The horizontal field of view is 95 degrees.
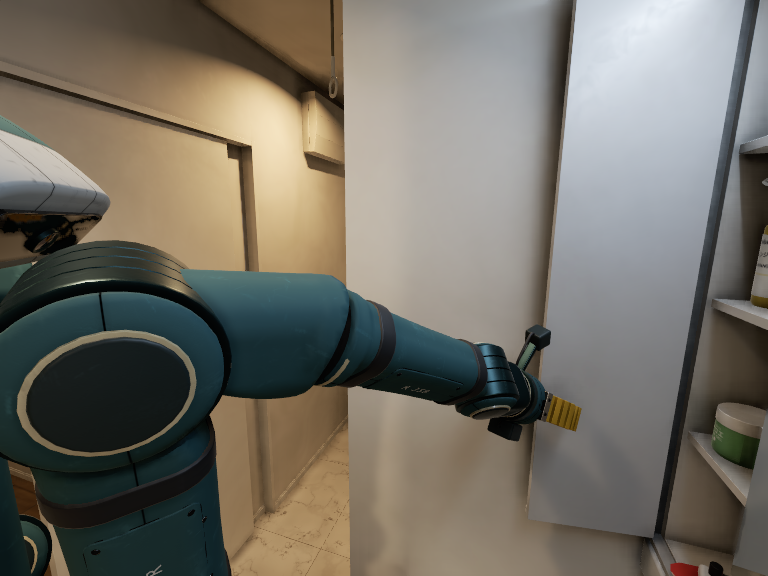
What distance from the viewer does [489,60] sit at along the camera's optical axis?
0.537 m

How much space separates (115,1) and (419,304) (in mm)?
1286

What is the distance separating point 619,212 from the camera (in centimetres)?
48.4

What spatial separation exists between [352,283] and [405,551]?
576 mm

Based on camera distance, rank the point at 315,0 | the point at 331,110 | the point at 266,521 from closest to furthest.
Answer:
the point at 315,0
the point at 266,521
the point at 331,110

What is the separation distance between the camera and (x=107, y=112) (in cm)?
105.2

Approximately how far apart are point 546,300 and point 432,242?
0.671 feet

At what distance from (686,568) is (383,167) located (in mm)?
738

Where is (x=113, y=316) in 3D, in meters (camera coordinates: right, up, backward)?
(-0.110, -0.012, -0.144)

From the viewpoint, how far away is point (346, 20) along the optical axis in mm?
596

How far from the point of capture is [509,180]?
0.557m

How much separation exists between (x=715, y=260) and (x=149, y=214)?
4.753ft

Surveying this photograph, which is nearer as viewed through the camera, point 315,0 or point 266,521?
point 315,0

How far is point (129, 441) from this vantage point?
0.524 ft

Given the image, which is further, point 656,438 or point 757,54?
point 656,438

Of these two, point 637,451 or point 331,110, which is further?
point 331,110

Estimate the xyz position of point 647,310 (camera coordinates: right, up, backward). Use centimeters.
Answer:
(37.2, -3.2, -50.0)

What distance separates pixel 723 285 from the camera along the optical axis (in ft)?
1.573

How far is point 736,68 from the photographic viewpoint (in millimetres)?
449

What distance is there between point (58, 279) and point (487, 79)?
0.586m

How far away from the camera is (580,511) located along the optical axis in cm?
57.2

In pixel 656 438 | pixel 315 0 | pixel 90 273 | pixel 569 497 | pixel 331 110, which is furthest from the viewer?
pixel 331 110

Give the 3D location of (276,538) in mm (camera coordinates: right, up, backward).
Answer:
(-551, -1285, -1815)
